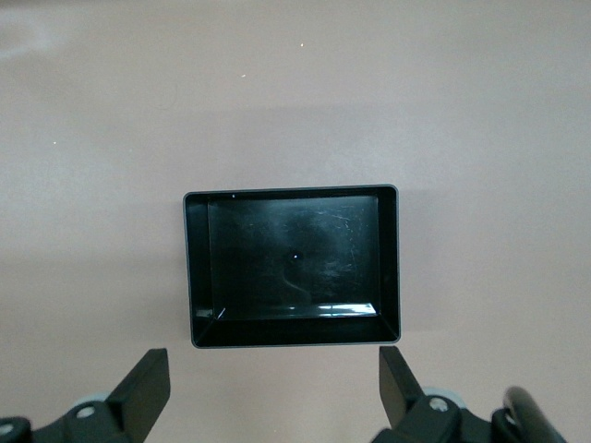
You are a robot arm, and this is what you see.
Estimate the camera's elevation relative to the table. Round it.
~63 cm
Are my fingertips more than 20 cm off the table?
yes
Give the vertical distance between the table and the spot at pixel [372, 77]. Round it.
~0 cm
